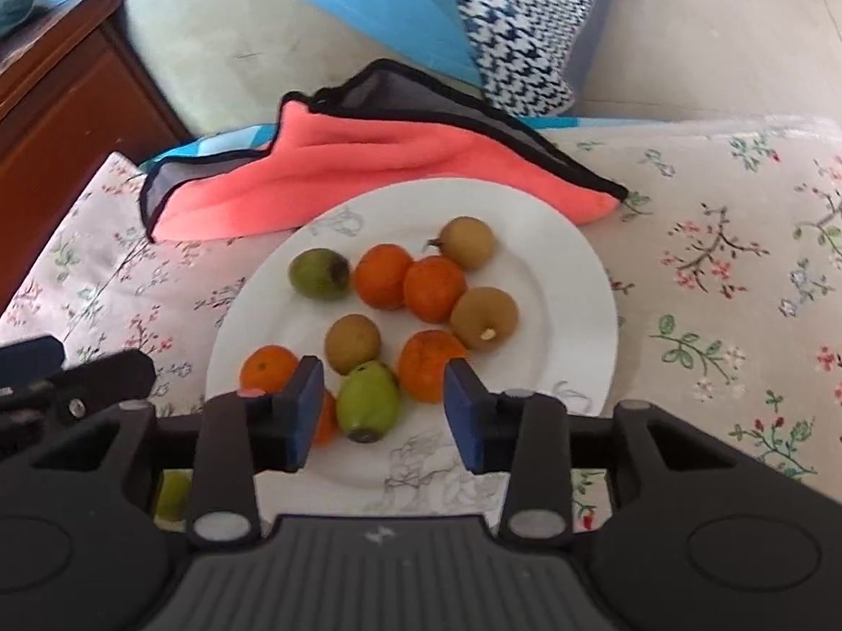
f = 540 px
Which way should the flowered cloth seen at [745, 264] be pushed to move it toward the nearest side edge of the photo, left or right?
right
Is the flowered cloth seen at [745, 264] closer to the image's right edge than to its left edge?
yes
